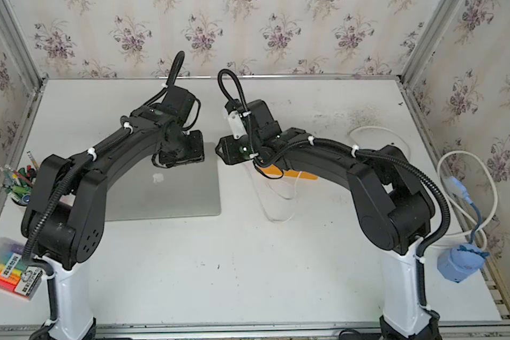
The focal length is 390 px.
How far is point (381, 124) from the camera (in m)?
1.114
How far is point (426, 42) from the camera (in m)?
1.130
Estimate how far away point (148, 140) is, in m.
0.651
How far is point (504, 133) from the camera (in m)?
0.884
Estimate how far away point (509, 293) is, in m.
0.867
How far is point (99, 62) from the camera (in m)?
1.212
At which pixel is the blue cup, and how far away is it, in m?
(456, 263), 0.803 m
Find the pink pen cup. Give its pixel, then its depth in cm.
(17, 182), 85.4 cm
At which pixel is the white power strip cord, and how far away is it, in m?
(494, 199), 0.908 m
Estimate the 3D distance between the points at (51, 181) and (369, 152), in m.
0.457
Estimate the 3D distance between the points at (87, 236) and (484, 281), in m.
0.846
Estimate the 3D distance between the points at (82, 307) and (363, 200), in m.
0.465
